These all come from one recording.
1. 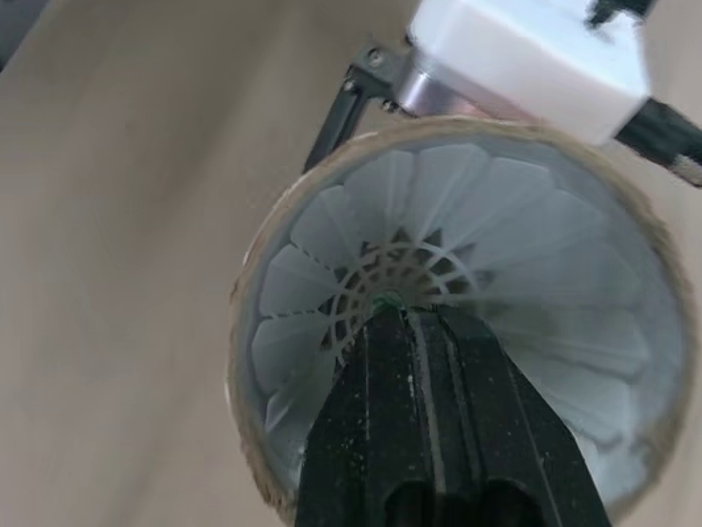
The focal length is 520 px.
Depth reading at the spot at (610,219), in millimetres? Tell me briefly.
About 90 millimeters.
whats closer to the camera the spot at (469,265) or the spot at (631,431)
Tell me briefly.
Closer: the spot at (631,431)
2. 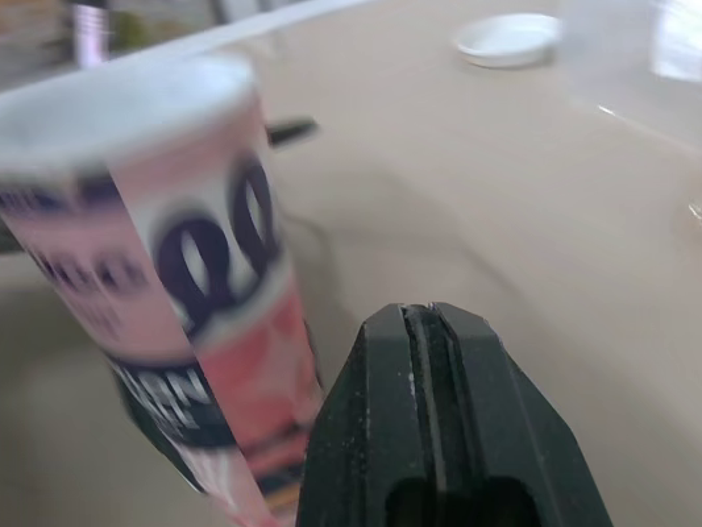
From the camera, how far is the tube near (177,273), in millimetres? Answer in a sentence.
Its depth is about 120 millimeters.
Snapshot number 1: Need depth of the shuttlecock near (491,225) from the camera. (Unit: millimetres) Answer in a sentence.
The shuttlecock near (491,225) sits about 101 millimeters away.
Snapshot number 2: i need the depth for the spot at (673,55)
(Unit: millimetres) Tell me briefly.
Maybe 361 millimeters.
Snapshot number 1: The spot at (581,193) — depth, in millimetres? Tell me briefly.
90 millimeters.
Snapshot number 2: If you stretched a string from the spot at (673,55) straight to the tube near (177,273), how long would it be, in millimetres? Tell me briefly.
Estimated: 396 millimeters.
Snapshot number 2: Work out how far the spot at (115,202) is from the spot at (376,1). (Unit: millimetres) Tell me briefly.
828 millimeters
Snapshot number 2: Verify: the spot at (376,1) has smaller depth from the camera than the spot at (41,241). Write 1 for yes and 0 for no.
0
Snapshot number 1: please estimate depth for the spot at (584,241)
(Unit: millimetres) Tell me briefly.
Maybe 95 millimeters.
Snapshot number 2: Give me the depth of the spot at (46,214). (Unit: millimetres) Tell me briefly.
Close to 108 millimeters.
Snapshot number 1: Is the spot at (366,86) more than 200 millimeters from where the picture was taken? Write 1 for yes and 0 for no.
0
